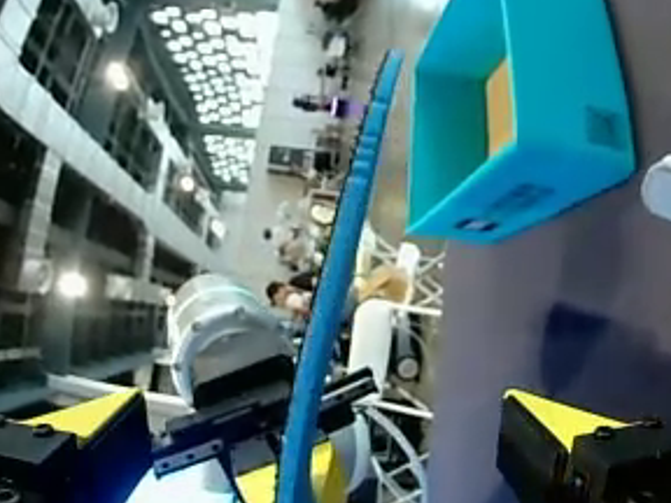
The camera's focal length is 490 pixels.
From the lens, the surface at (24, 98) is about 4.93 metres away.
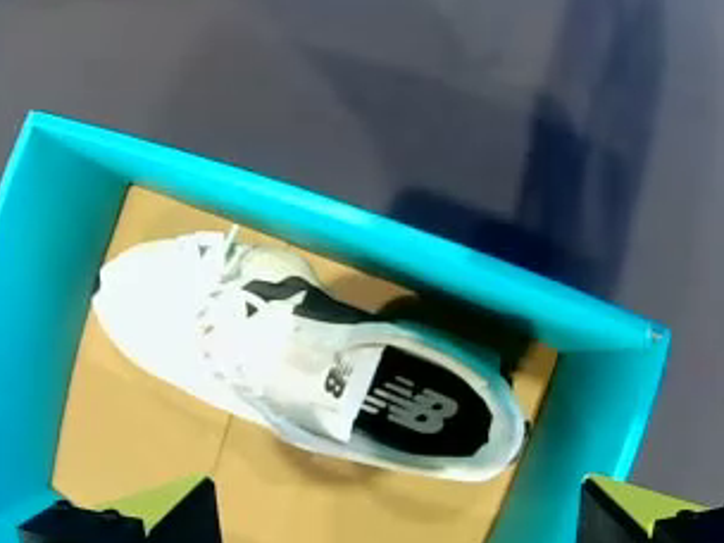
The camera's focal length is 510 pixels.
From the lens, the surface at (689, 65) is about 0.36 metres away.
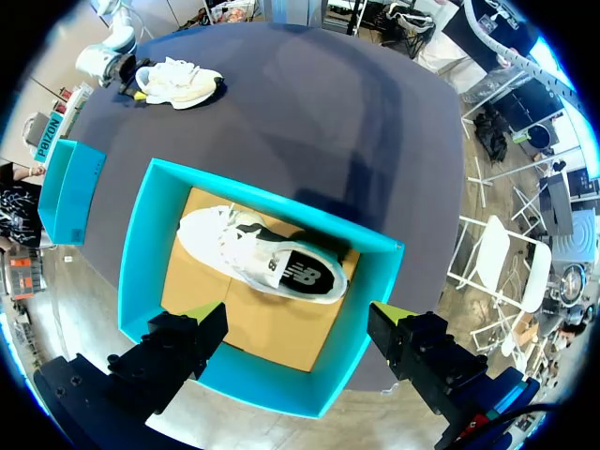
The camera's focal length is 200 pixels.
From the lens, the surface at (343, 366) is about 0.23 metres away.
